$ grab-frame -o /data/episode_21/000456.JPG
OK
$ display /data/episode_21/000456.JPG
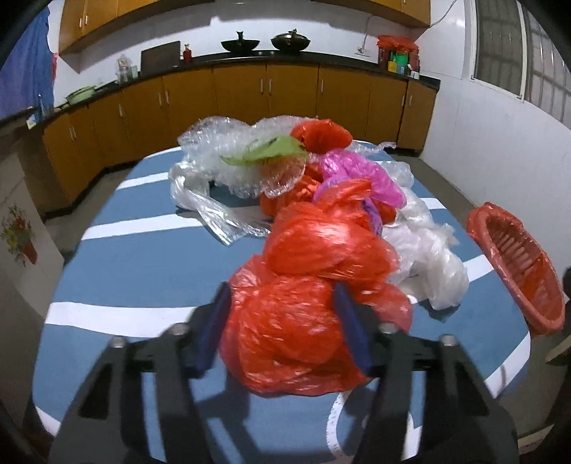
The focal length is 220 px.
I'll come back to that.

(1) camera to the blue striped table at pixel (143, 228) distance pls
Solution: approximately 227 mm
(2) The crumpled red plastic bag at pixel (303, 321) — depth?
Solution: approximately 101 mm
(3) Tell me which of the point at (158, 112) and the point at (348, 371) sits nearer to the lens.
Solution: the point at (348, 371)
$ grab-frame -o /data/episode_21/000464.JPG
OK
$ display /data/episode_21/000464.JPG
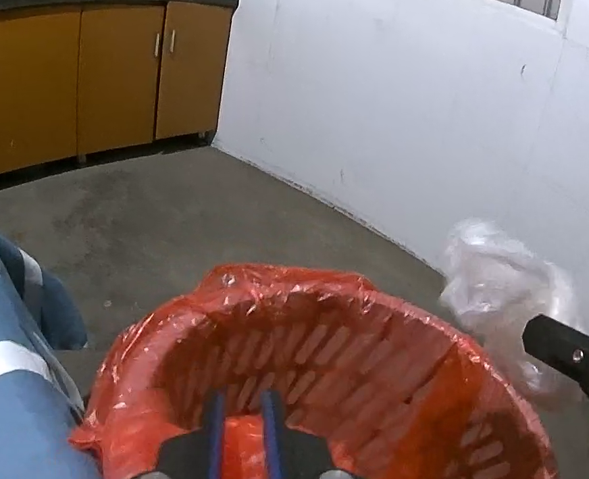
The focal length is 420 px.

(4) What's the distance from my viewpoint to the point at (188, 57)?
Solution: approximately 1741 mm
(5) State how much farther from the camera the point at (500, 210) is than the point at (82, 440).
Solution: approximately 1074 mm
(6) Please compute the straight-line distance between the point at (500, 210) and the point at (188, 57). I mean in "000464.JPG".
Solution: approximately 1438 mm
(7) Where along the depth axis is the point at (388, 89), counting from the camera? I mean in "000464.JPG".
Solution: approximately 1412 mm
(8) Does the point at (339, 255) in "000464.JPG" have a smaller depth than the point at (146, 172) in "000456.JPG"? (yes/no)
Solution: no
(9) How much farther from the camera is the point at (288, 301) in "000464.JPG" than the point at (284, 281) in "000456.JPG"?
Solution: 185 mm
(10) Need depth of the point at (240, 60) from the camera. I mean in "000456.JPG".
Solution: approximately 1130 mm
